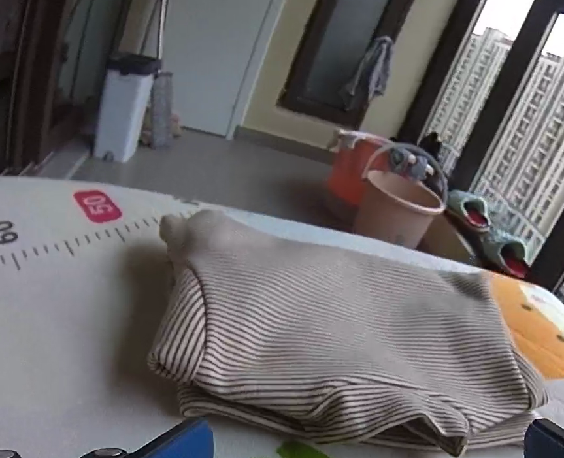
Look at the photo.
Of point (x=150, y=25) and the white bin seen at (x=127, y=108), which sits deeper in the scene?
point (x=150, y=25)
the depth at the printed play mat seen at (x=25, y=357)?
0.27m
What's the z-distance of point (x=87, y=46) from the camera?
2.01m
